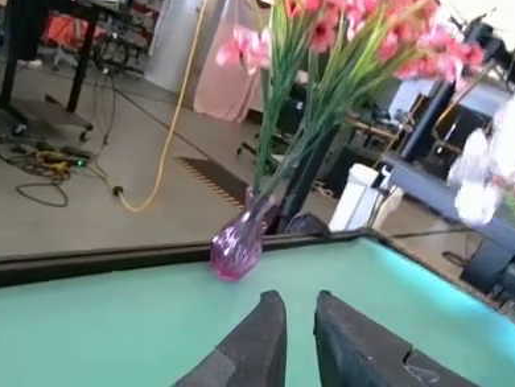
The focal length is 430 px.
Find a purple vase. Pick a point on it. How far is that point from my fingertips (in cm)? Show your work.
Where the fingertips would meet: at (303, 312), depth ~ 11.0 cm
Purple vase: at (238, 241), depth ~ 50.1 cm
Ahead = object depth - fingertip depth = 50.1 - 11.0 = 39.1 cm
Right of the fingertips ~ -4.0 cm
Down from the fingertips ~ -1.5 cm
Straight-line distance = sqrt(ahead**2 + right**2 + down**2) = sqrt(39.1**2 + (-4.0)**2 + (-1.5)**2) = 39.3 cm
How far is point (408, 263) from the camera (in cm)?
84.4
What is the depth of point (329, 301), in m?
0.100
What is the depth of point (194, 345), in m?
0.390
